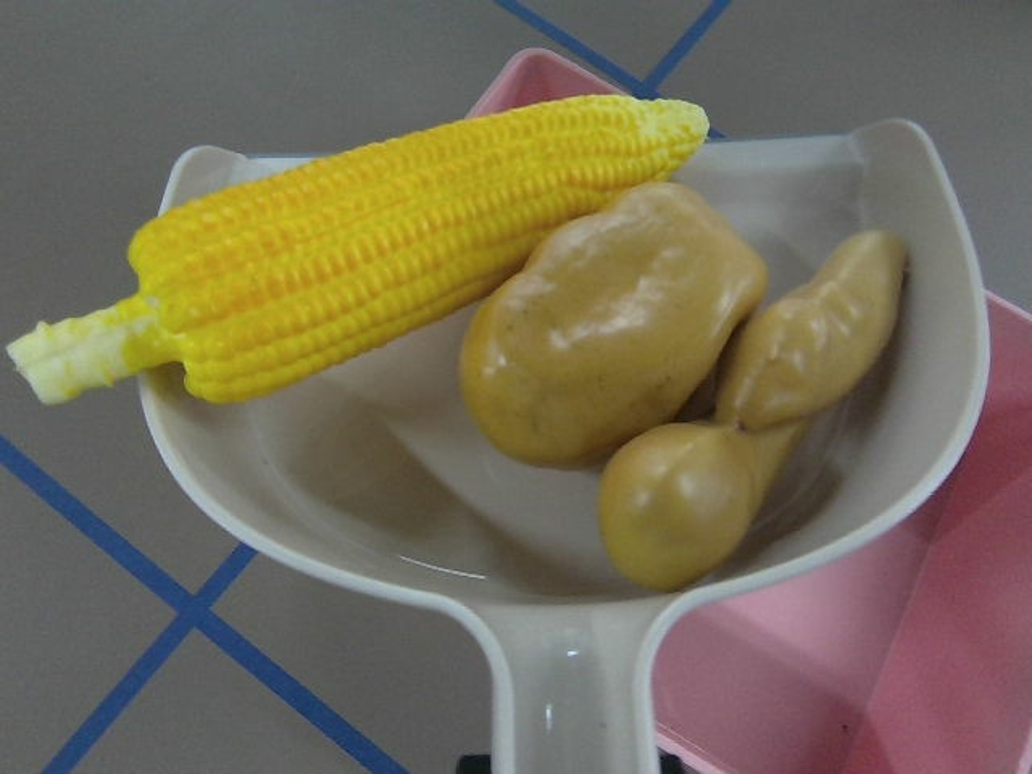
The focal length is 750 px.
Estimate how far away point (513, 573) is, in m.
0.203
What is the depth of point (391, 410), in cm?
21.7
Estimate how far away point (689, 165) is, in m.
0.228
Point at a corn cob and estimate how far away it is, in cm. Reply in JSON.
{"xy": [281, 274], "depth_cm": 17.4}
